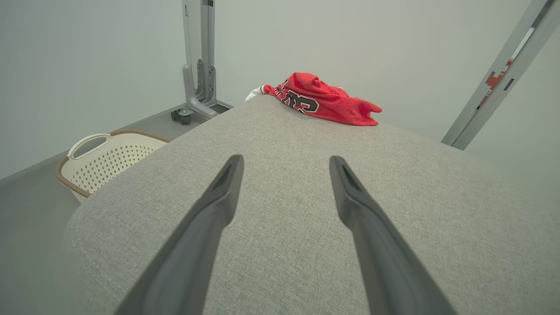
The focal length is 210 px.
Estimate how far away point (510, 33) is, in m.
0.509
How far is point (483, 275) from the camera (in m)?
0.197
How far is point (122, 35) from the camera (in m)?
0.615
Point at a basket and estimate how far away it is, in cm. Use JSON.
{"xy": [105, 160], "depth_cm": 59.9}
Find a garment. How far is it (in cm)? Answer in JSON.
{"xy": [321, 101], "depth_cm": 39.3}
